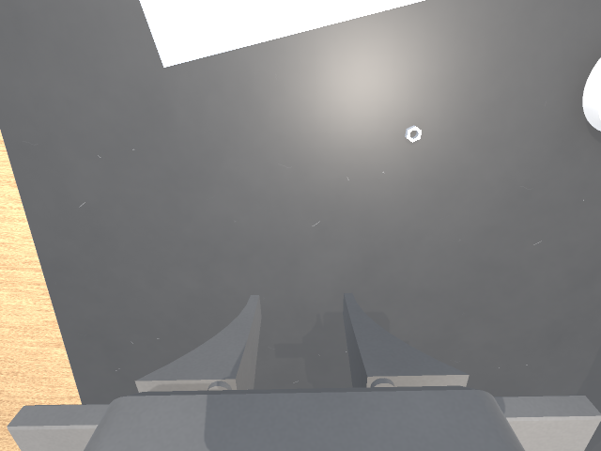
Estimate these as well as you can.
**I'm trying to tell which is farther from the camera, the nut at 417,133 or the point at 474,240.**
The point at 474,240.

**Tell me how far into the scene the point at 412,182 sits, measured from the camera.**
0.346m.

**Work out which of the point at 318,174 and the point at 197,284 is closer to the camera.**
The point at 318,174.

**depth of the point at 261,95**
0.309m.

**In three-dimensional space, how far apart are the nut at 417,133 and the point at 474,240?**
0.144m.

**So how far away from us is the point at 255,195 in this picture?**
0.353m.

